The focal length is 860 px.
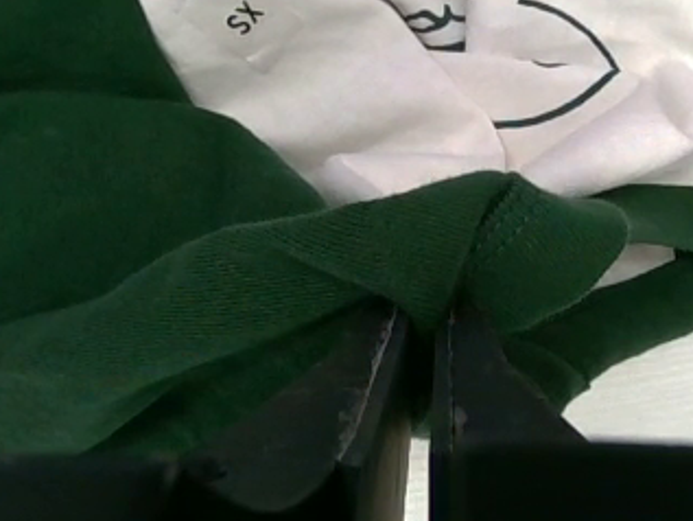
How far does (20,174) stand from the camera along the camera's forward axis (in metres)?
0.229

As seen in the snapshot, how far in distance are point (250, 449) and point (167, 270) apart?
0.079 metres

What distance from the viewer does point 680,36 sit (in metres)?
0.239

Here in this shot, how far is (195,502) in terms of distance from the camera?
0.045 m

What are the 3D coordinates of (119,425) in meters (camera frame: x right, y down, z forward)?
(-0.048, 0.035, 0.192)

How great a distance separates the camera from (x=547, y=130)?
242mm

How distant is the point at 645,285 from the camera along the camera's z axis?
0.845ft

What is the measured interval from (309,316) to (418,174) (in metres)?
0.106

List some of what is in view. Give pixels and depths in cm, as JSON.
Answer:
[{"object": "t-shirt", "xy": [484, 47], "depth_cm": 24.5}]

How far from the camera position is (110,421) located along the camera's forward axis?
0.189m

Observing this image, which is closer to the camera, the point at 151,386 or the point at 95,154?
the point at 151,386

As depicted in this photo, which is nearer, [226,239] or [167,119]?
[226,239]

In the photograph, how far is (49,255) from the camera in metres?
0.229

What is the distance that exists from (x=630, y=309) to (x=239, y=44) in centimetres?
13.9

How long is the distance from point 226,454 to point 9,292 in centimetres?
16.5

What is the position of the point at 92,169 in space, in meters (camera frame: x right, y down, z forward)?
(-0.064, -0.024, 0.228)

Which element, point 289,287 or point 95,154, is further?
point 95,154

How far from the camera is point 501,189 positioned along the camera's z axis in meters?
0.139
